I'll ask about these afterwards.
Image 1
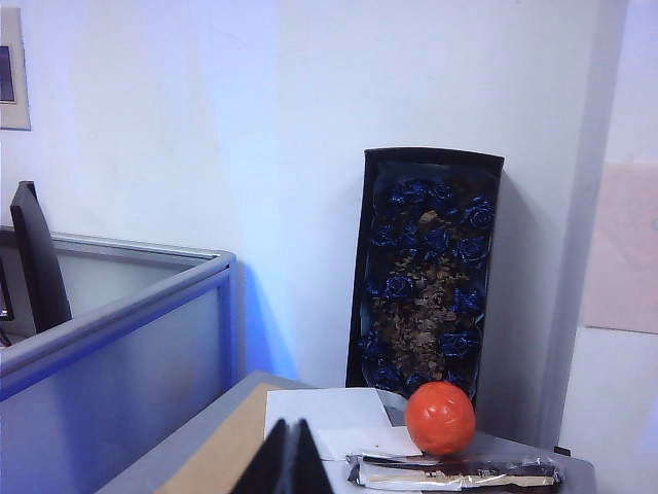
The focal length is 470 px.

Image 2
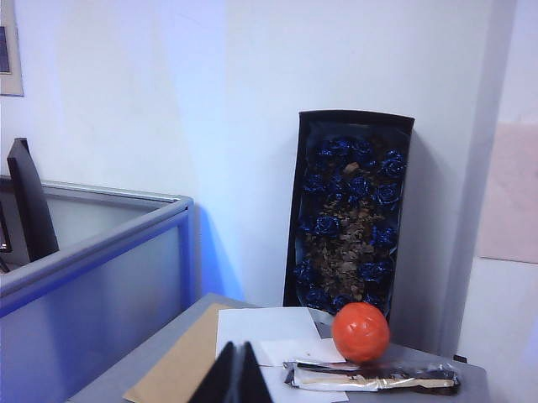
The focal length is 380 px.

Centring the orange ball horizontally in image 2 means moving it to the left.
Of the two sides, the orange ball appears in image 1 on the right.
